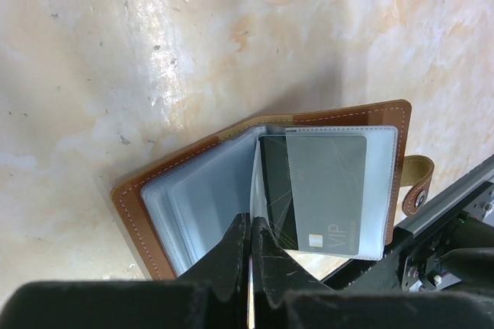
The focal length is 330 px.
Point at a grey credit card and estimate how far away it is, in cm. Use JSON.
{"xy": [326, 158], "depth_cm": 16.8}
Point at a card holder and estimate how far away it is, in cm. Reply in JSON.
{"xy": [167, 259], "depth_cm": 16.4}
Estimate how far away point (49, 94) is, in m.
0.117
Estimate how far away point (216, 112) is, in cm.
16.0
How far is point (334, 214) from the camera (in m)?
0.186
